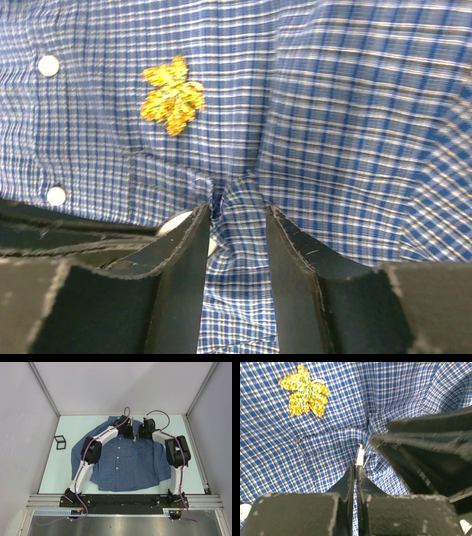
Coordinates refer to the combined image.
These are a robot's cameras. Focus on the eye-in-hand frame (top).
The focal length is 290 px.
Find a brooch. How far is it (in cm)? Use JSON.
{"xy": [172, 94], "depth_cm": 17.0}
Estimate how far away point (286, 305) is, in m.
0.08
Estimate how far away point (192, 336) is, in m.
0.09
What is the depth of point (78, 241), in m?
0.12
